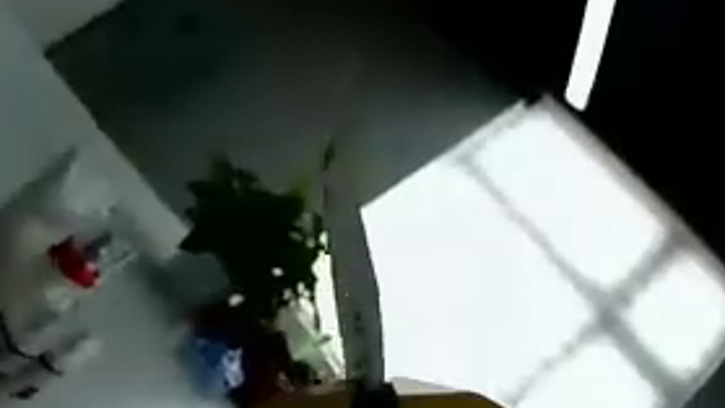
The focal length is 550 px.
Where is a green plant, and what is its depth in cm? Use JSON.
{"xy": [266, 235], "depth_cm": 110.5}
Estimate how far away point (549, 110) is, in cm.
289.1
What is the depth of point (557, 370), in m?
2.170
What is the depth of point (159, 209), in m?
1.508
